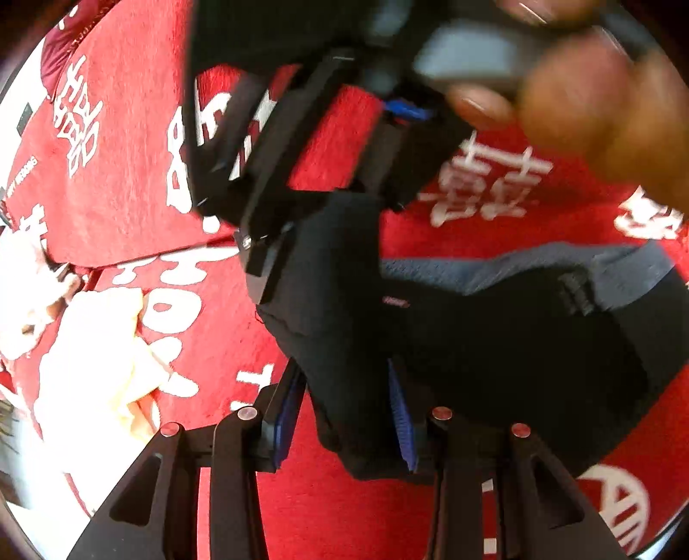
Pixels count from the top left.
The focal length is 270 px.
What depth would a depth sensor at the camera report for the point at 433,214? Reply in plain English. From where the picture was taken, the point at 433,214 is about 34.3 cm away.
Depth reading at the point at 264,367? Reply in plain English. The estimated depth of the point at 264,367 from the camera is 22.2 cm.
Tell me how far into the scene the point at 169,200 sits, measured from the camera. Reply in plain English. From the viewpoint of this photo, the point at 169,200 is 27.7 cm away.
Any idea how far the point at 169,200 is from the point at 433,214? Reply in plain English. Between the point at 169,200 and the point at 433,214, the distance is 35.7 cm.
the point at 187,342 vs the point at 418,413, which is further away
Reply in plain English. Out of the point at 187,342 and the point at 418,413, the one further from the camera is the point at 187,342.
